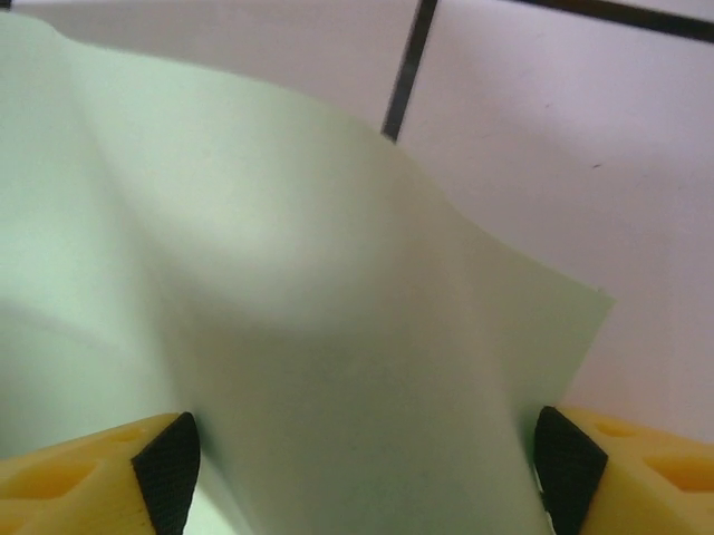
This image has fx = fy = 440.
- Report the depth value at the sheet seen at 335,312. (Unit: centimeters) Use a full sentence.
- From the lens, the sheet seen at 335,312 is about 9.8 cm away.
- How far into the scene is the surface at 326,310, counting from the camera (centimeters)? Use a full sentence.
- From where the picture was taken, the surface at 326,310 is about 9.8 cm away.
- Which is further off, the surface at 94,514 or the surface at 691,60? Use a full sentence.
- Of the surface at 94,514 and the surface at 691,60, the one with the larger depth is the surface at 691,60.
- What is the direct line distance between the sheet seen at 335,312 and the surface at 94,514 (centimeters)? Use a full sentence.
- A straight line from the sheet seen at 335,312 to the surface at 94,514 would be 5.5 cm long.
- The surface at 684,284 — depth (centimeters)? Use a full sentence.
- The surface at 684,284 sits 8.7 cm from the camera.
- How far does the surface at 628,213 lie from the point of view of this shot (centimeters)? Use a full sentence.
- Looking through the camera, the surface at 628,213 is about 8.7 cm away.
